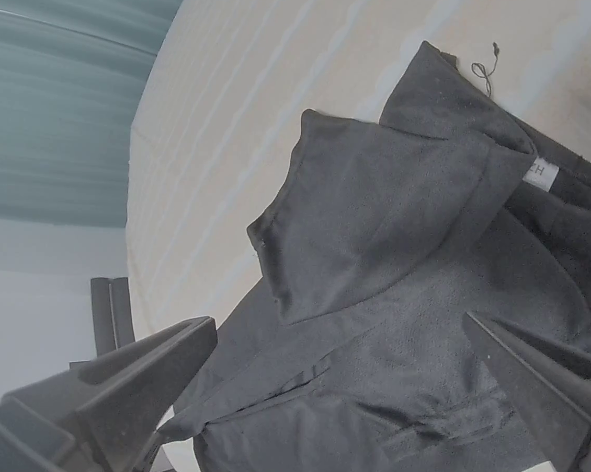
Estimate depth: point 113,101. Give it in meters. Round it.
about 1.32 m

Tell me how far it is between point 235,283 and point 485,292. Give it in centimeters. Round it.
about 25 cm

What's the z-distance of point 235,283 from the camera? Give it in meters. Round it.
about 0.31 m

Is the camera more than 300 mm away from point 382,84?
no

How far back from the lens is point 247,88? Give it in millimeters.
about 302 mm

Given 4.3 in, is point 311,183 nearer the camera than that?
no

